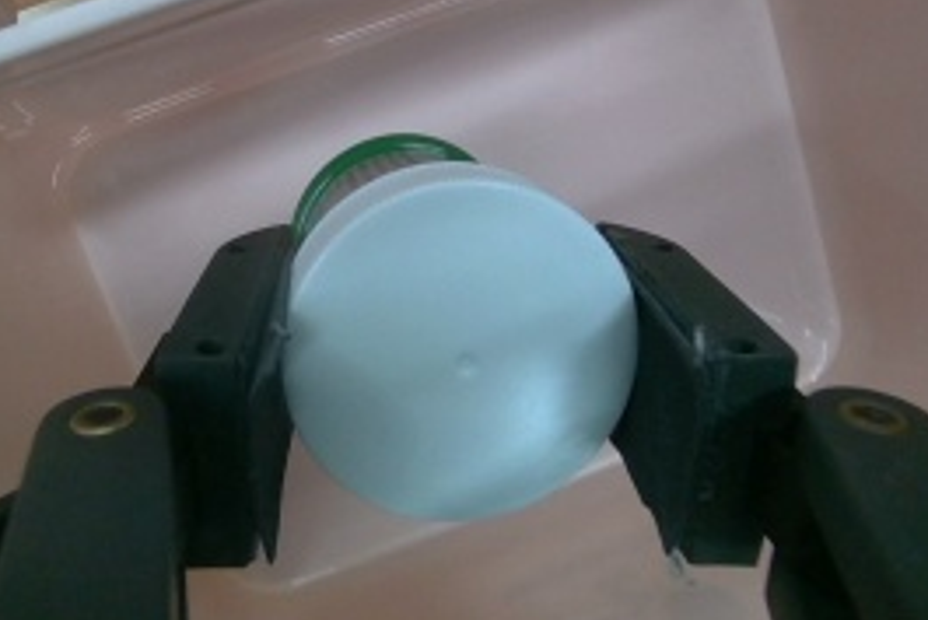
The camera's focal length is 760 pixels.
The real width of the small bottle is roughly 0.04 meters.
